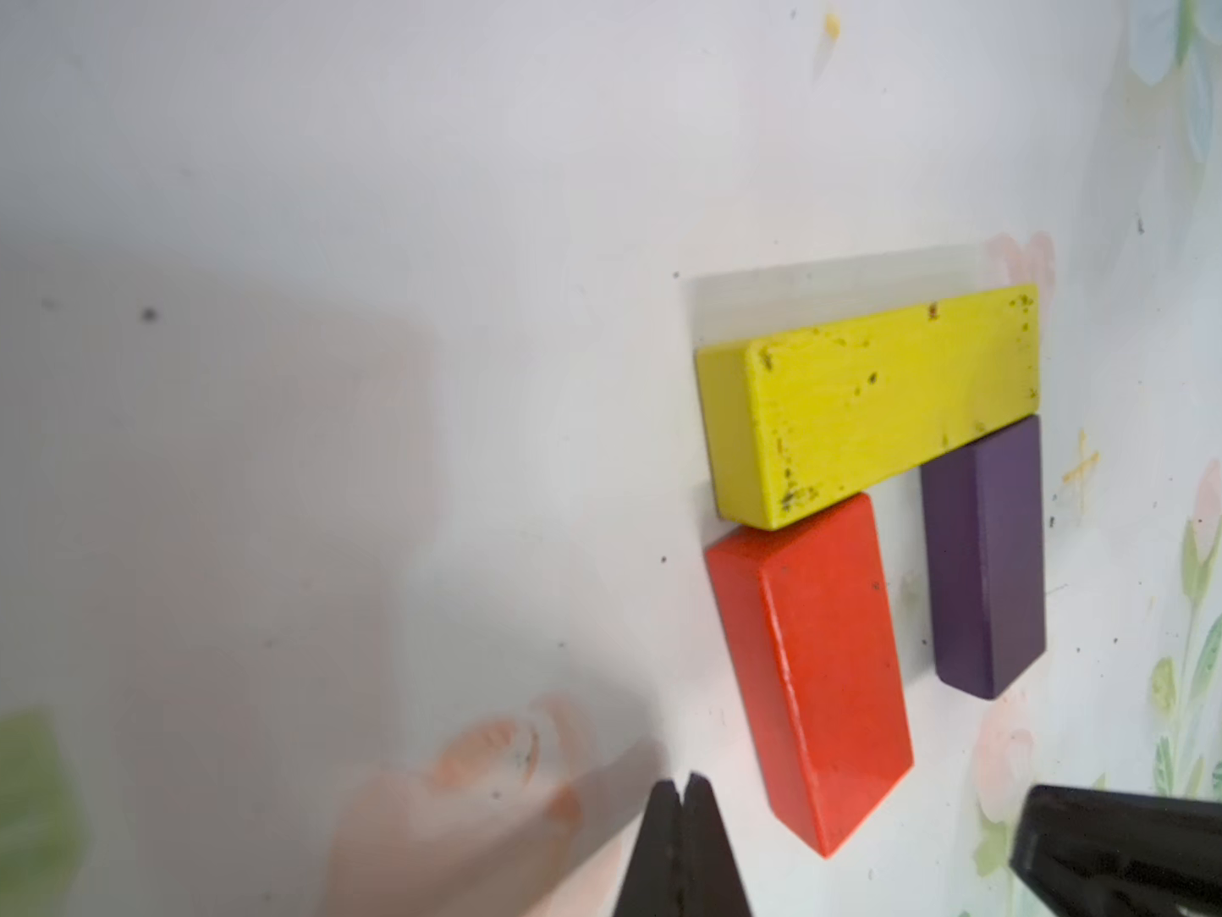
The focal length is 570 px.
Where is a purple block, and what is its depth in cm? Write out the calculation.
Pixel: (984, 481)
Edges: (980, 439), (988, 698)
Apparent span = √((988 − 980)² + (698 − 439)²) = 259 px
Actual span ≈ 6.0 cm
Distance from the camera = focal length × actual span / apparent span = 570 × 6.0 / 259 = 13.2 cm
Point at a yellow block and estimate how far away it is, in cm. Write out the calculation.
Pixel: (837, 404)
Edges: (860, 318), (892, 475)
Apparent span = √((892 − 860)² + (475 − 318)²) = 160 px
Actual span ≈ 2.8 cm
Distance from the camera = focal length × actual span / apparent span = 570 × 2.8 / 160 = 10.0 cm
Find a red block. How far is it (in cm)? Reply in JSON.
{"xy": [803, 604], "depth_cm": 9.6}
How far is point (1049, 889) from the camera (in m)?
0.11
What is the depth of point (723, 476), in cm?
9.7
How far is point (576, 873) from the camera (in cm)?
9.6
